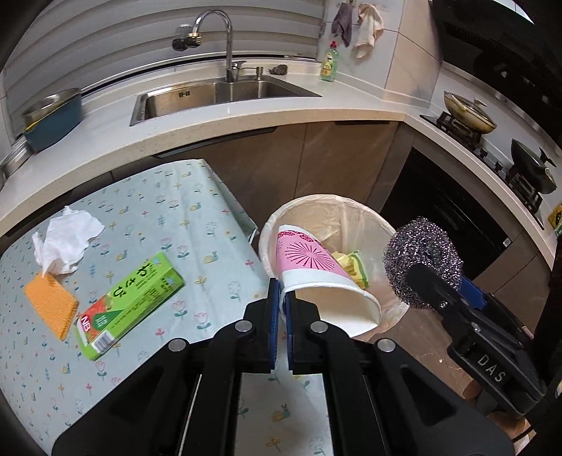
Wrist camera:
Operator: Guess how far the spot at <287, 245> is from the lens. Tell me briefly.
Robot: 6.1 in.
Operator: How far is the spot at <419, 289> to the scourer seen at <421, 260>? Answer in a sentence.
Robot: That's roughly 0.9 in.
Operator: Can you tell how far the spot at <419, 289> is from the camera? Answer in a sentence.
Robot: The camera is 4.6 in from the spot at <419, 289>.
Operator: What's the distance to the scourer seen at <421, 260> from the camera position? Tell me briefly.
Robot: Roughly 5.1 in from the viewpoint.
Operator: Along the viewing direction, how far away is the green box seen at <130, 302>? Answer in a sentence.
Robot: It's roughly 7.0 in from the lens.
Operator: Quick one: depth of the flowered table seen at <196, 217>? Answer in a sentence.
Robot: The flowered table seen at <196, 217> sits about 11.8 in away.
